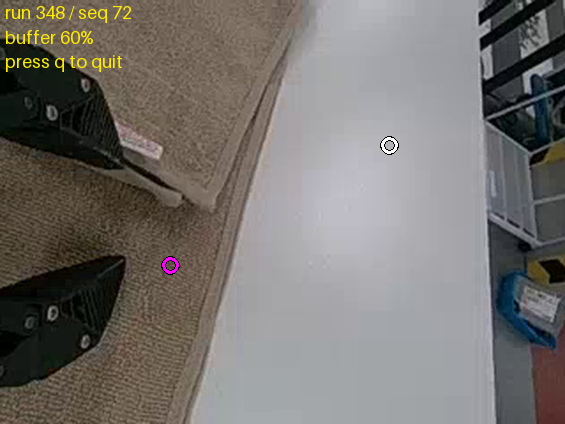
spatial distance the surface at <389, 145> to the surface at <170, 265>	9.2 in
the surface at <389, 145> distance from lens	13.9 in
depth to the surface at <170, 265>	8.1 in
